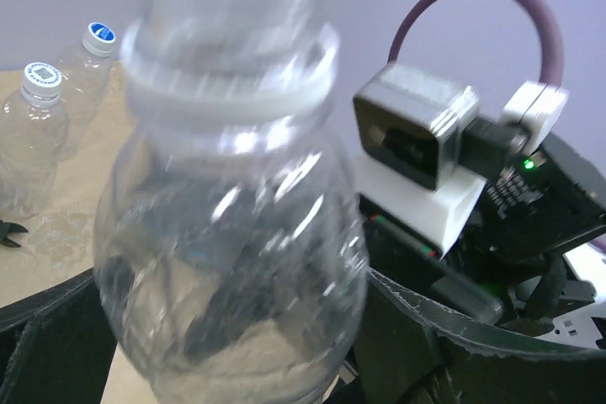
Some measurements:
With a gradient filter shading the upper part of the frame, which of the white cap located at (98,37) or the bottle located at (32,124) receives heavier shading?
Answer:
The white cap
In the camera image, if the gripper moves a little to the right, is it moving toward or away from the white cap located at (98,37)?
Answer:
Away from
